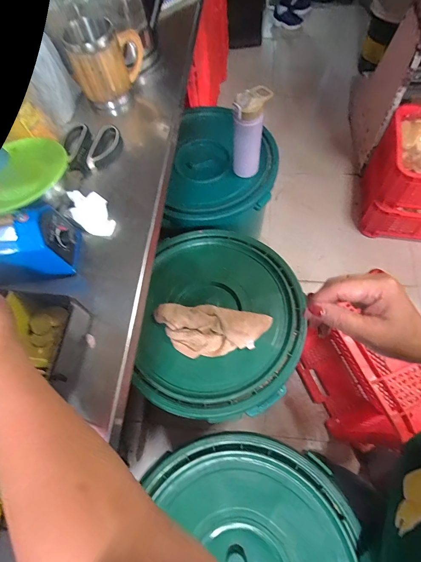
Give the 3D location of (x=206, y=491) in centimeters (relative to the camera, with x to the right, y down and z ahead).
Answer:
(-0.8, 39.1, 56.9)

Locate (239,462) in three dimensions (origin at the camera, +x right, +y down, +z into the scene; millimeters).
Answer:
(54, 343, 580)

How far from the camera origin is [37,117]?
464 millimetres

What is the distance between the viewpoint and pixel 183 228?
0.85 m

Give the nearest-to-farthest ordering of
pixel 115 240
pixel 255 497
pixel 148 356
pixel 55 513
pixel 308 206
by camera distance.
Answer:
pixel 55 513
pixel 115 240
pixel 255 497
pixel 148 356
pixel 308 206

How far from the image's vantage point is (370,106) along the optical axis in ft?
4.24

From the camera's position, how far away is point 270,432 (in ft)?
3.46

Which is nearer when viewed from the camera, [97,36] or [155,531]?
[155,531]

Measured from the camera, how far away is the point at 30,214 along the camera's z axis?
36.1 cm

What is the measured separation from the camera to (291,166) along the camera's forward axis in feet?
4.77

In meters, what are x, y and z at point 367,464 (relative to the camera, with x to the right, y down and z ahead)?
(0.500, 0.582, 0.972)

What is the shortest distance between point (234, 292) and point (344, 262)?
2.422 feet

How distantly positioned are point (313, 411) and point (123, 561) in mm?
1020

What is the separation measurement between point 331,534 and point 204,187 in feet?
2.65

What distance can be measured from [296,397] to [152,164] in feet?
2.93

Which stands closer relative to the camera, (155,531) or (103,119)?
(155,531)

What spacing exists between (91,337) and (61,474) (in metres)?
0.18

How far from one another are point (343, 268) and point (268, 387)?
821 mm

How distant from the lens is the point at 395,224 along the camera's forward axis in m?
1.24

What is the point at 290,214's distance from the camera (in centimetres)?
139.3

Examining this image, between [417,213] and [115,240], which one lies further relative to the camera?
[417,213]

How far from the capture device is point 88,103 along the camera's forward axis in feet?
1.90

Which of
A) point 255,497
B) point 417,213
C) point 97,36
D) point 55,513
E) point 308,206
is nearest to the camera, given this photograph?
point 55,513
